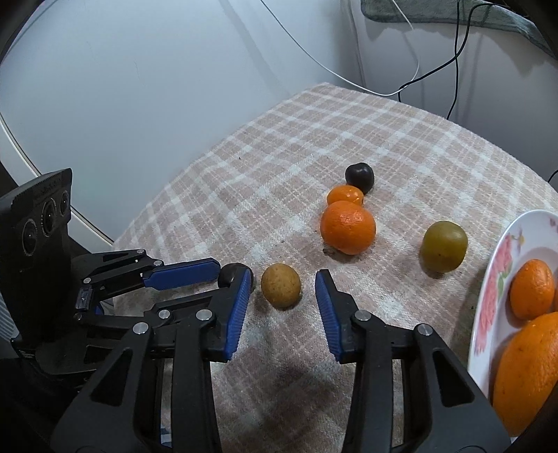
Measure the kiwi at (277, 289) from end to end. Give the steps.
Real span ≈ 2.6 cm
Edges: (266, 300), (296, 272)
Apparent span = sqrt((296 - 266)^2 + (300 - 272)^2) = 41 px
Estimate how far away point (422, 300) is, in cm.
10.7
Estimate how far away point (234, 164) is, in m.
0.26
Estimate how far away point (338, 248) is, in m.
0.14
